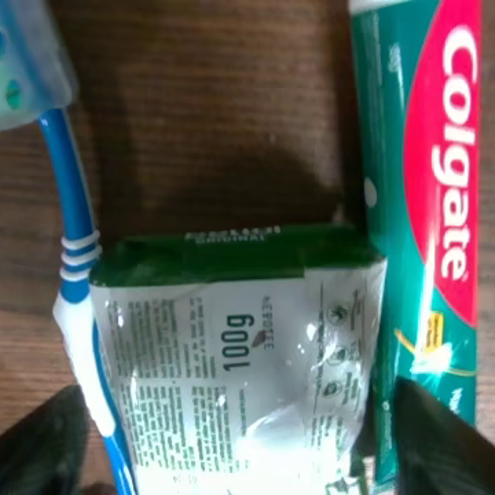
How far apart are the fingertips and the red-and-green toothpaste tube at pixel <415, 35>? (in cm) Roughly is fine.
Estimated at 8 cm.
